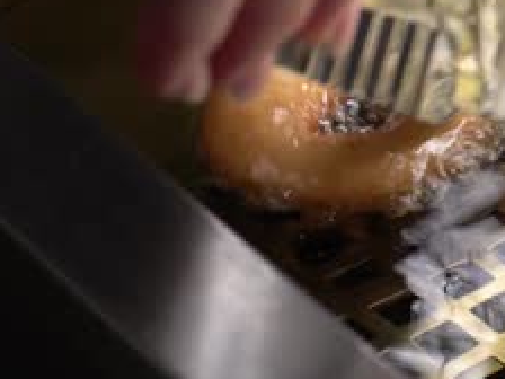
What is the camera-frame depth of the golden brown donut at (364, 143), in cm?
99.3
